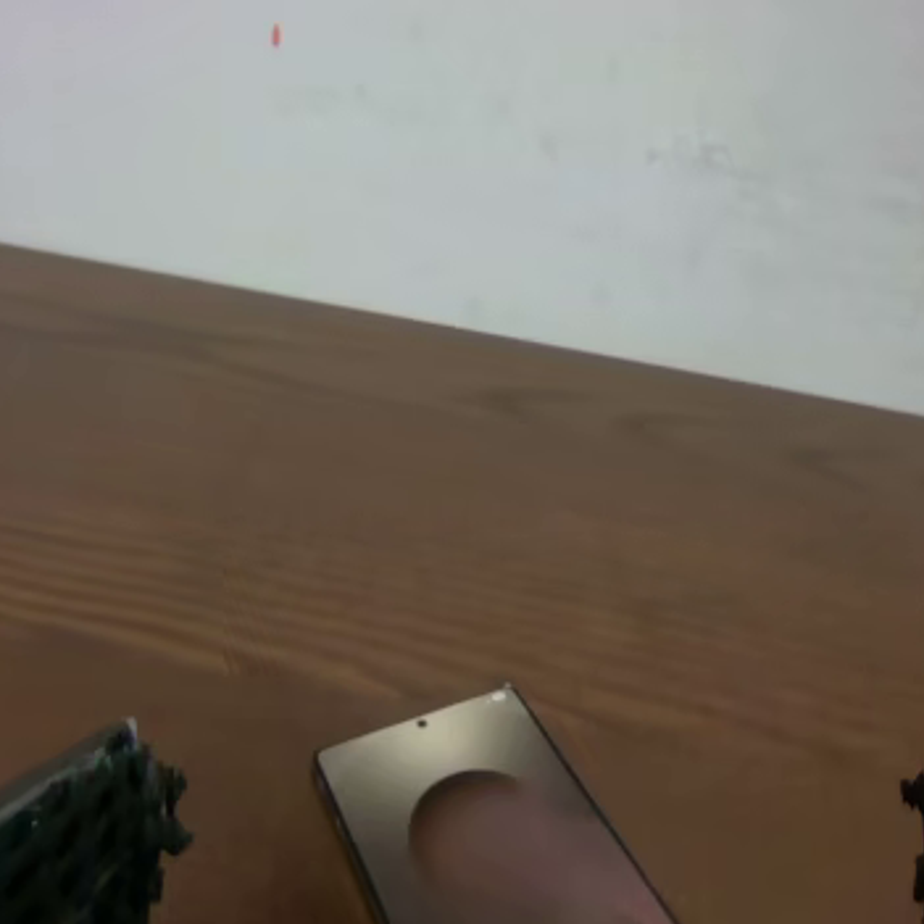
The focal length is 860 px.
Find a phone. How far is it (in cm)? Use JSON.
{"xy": [496, 867], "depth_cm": 25.7}
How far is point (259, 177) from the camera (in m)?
0.57
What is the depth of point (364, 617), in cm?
35.1
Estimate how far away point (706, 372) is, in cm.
63.8
